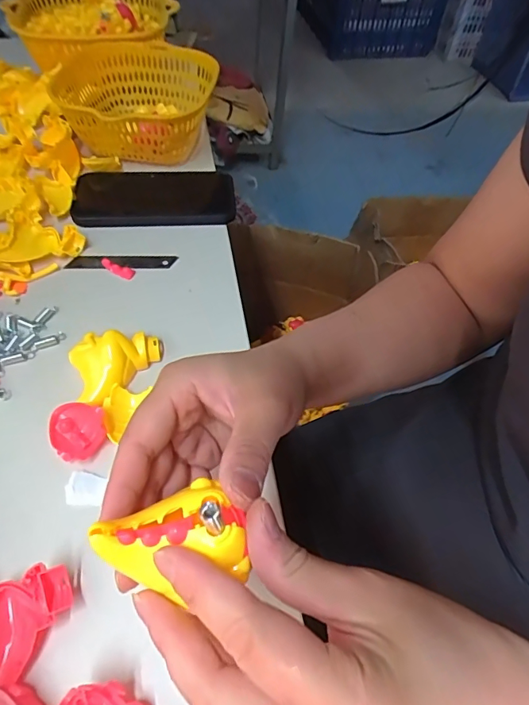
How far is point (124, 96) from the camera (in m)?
0.501
